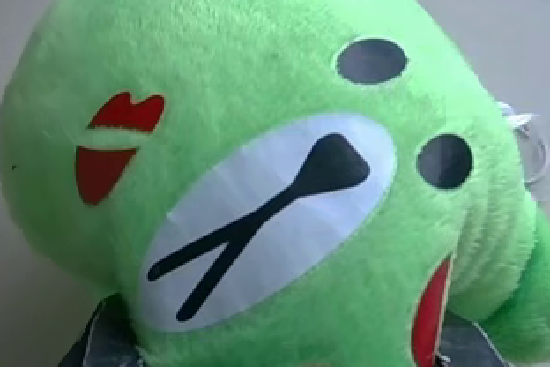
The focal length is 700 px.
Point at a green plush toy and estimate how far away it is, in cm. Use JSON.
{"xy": [275, 232], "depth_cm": 7.0}
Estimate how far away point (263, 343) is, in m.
0.068
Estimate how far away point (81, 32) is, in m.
0.092
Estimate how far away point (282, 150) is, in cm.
7.3
